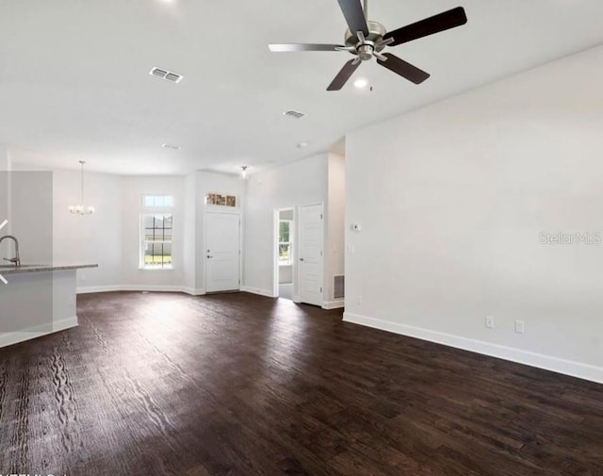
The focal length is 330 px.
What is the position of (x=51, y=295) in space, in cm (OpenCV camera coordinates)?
(-372, 85, 487)

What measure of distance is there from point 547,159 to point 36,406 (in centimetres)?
534

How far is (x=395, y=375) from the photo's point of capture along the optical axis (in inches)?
130

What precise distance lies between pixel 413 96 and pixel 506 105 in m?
1.06

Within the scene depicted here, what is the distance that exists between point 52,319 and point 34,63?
11.5ft

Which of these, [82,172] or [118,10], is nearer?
[118,10]

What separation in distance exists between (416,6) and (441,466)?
3267 millimetres

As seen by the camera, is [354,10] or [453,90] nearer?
[354,10]

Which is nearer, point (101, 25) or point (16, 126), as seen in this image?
point (101, 25)

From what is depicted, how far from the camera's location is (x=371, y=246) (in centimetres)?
523

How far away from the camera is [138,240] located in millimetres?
9086

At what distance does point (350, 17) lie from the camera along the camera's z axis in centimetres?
209

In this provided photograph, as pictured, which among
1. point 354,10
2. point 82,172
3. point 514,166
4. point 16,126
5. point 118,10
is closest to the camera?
point 354,10

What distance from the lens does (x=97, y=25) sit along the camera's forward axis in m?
2.82

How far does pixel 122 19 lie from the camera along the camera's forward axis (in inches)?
108

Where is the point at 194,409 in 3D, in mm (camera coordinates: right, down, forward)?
(-853, 1368, 2611)

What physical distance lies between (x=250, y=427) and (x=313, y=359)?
145 cm

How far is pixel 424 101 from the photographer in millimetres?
4359

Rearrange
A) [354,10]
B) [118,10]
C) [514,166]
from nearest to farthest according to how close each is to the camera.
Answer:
[354,10] → [118,10] → [514,166]

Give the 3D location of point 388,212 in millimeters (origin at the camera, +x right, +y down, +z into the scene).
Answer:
(1335, -390, 5012)

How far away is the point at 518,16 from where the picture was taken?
8.93 feet

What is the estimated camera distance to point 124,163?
7680 millimetres

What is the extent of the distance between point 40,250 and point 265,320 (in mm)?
6043
